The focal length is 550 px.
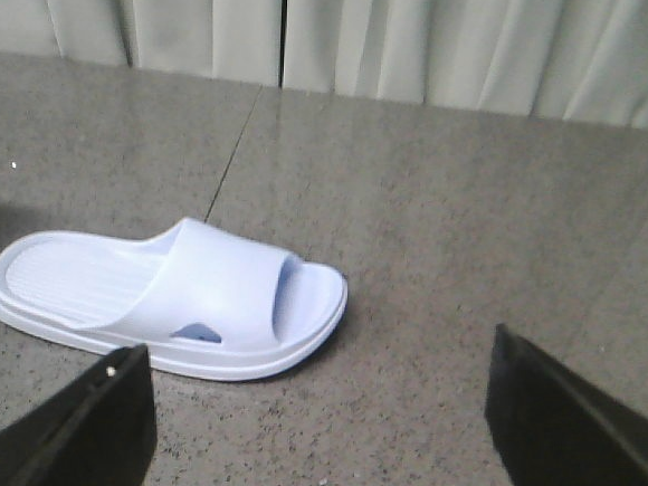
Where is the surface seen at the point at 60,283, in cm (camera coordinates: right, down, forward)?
(-17.7, 2.7, 36.9)

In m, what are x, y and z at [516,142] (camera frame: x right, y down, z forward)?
(0.226, -0.118, 0.655)

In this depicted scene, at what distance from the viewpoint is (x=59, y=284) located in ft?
1.21

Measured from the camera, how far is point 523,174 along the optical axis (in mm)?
596

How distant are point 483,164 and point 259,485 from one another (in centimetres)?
42.6

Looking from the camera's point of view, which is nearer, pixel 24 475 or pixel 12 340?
pixel 24 475

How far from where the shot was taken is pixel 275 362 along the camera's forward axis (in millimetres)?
346

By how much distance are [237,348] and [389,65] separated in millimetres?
467

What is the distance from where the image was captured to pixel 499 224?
0.52m

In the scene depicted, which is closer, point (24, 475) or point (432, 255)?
point (24, 475)

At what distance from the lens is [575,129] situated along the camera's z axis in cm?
70.0

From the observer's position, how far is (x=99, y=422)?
3.57 inches

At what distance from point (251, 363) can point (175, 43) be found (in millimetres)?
502

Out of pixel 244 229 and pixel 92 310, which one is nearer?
pixel 92 310

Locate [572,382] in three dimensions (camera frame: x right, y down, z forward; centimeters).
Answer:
(4.0, 2.3, 9.2)

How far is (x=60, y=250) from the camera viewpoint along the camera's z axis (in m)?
0.39

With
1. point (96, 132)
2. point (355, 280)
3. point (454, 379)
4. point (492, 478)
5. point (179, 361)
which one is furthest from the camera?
point (96, 132)

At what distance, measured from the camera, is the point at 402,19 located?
2.124 feet

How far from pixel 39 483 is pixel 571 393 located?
0.08 meters

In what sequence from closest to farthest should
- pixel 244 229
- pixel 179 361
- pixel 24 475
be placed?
pixel 24 475 < pixel 179 361 < pixel 244 229

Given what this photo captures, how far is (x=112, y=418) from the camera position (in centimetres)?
9.5

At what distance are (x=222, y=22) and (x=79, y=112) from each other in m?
0.20

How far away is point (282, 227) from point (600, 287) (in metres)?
0.27
